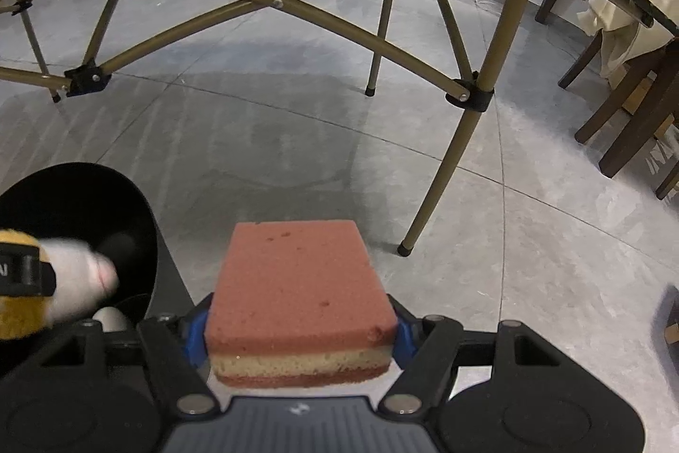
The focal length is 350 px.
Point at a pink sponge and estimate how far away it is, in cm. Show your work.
Position in the image: (299, 293)
Edges: (211, 306), (388, 301)
Span in the image = sqrt((388 - 211)**2 + (306 - 301)**2) = 177 px
Actual span ~ 6.2 cm
Depth = focal length * actual span / span in the image = 350 * 6.2 / 177 = 12.3 cm
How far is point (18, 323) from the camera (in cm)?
14.4
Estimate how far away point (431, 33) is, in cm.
107.7
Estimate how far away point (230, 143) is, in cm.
68.4
